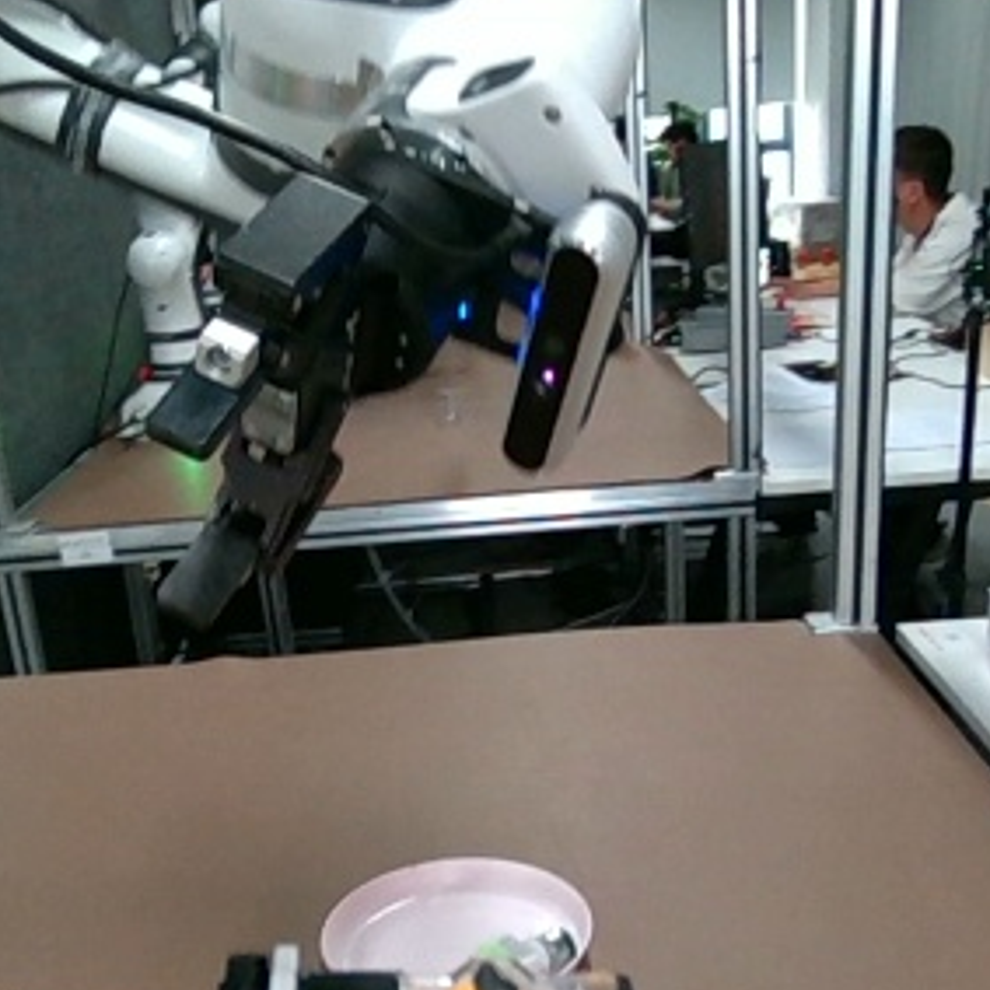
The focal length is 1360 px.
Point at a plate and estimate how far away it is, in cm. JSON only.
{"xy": [428, 918], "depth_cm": 96.5}
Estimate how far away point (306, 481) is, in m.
0.582
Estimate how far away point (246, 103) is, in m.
0.571
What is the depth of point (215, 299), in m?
0.508
